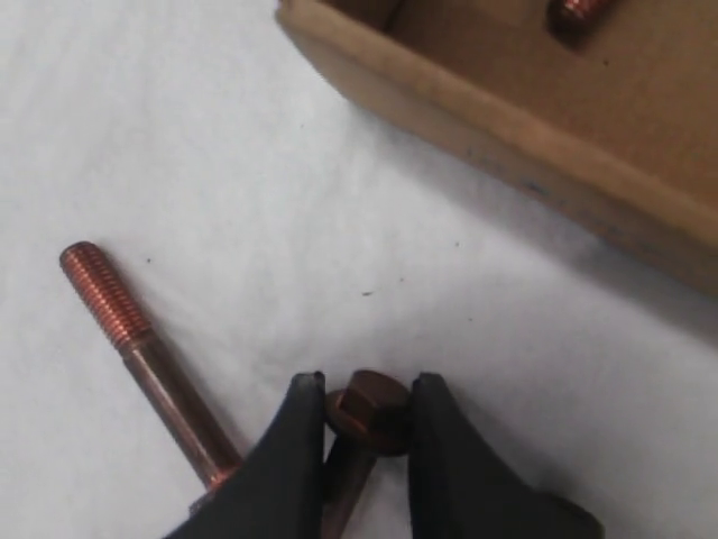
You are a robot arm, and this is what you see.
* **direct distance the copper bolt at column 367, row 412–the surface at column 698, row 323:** 78mm
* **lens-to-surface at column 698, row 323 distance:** 124mm
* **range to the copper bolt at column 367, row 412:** 104mm
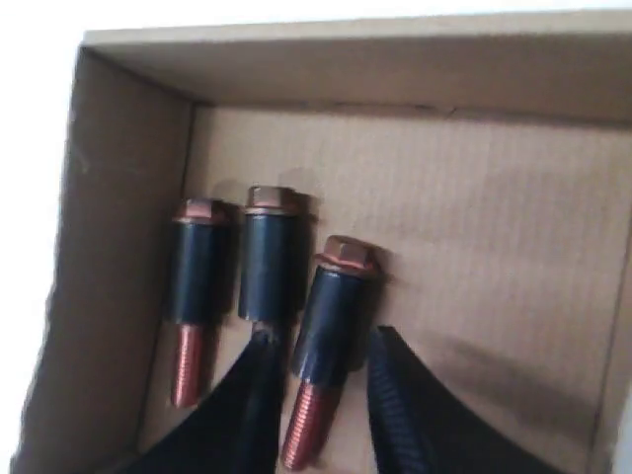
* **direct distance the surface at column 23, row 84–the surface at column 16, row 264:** 85mm
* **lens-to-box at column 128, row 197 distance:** 160mm
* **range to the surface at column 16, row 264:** 225mm
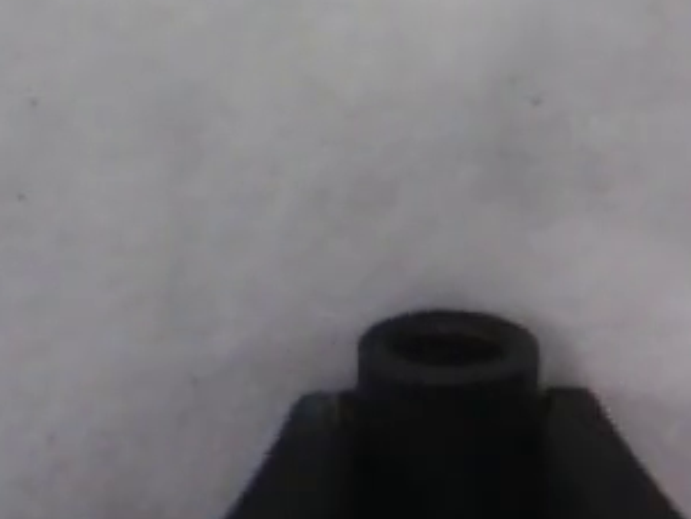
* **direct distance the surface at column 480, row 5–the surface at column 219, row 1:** 26mm
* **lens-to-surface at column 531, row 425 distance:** 105mm
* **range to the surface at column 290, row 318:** 120mm
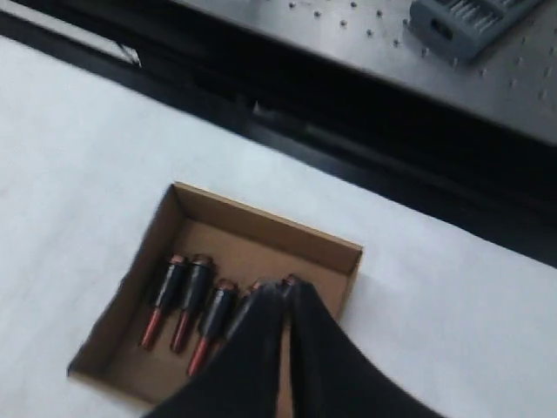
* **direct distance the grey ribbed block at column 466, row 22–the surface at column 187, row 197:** 268mm
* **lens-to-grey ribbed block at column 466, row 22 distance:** 353mm
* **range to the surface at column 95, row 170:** 375mm
